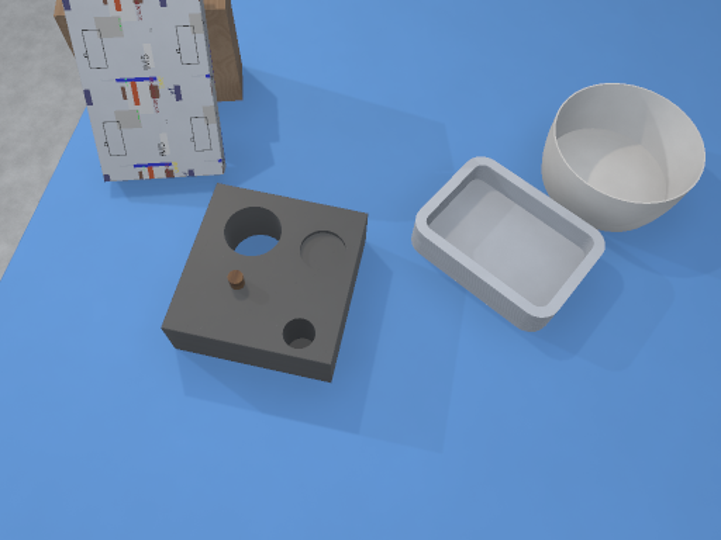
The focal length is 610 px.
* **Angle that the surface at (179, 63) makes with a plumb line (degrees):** 36
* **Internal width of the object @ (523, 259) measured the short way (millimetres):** 84
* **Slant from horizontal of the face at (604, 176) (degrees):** 0
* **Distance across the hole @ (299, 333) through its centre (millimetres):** 24
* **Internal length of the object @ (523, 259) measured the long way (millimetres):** 119
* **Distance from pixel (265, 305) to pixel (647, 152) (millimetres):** 392
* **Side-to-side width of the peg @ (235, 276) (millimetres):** 11
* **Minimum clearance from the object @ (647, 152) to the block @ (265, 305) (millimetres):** 169
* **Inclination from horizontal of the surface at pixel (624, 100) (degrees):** 87
